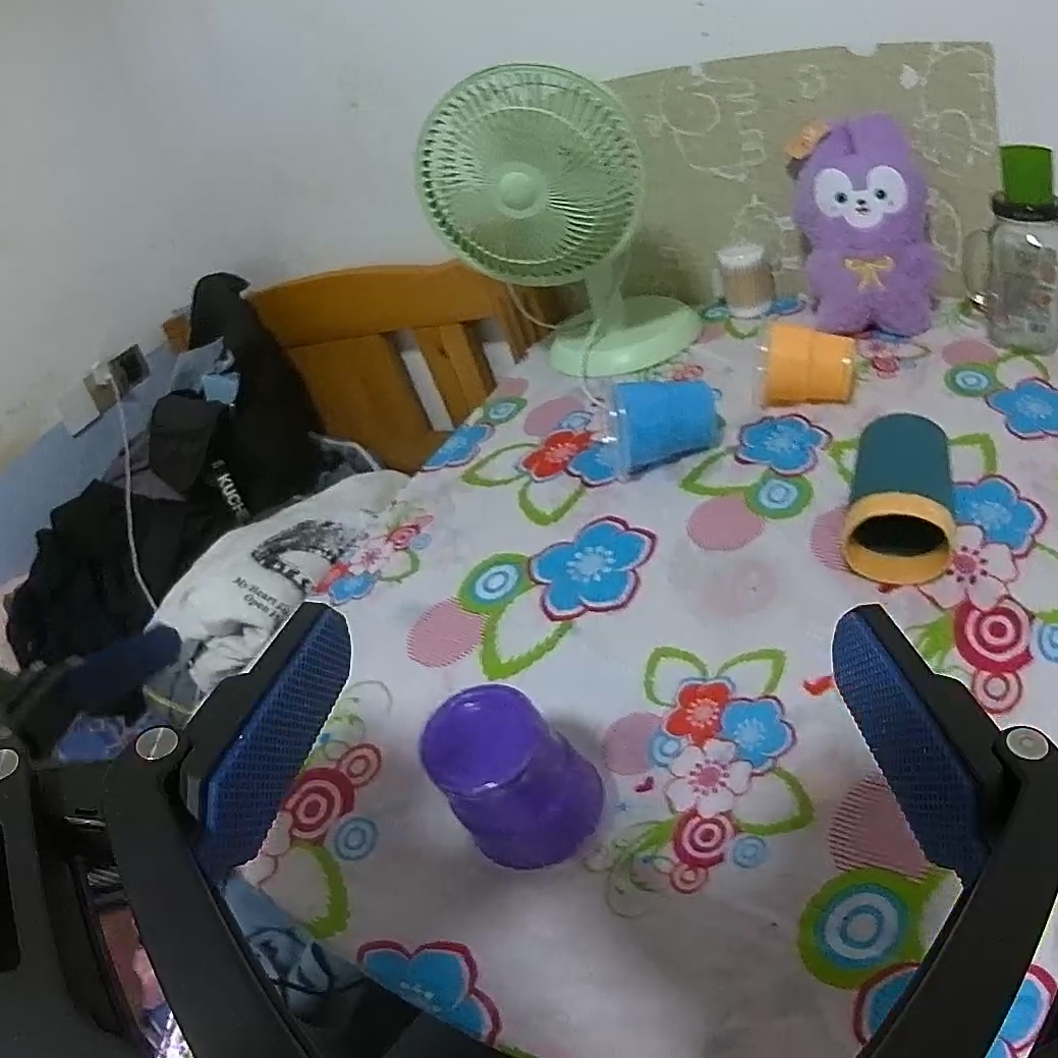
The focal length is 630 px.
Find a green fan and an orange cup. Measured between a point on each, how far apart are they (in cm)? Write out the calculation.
Green fan: at (535, 188), depth ≈ 51.2 cm
Orange cup: at (806, 367), depth ≈ 47.8 cm
Offset in the image plane ≈ 27.2 cm
Depth offset = 51.2 − 47.8 = 3.4 cm
Straight-line distance = √(offset in the image plane² + depth offset²) = √(27.2² + 3.4²) = 27.4 cm
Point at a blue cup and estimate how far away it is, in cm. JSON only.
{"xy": [662, 425], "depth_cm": 46.2}
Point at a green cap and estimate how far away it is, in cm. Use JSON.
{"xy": [1027, 176], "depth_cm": 40.5}
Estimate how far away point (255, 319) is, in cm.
96.7
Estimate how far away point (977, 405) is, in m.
0.44
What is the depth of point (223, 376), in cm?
97.0
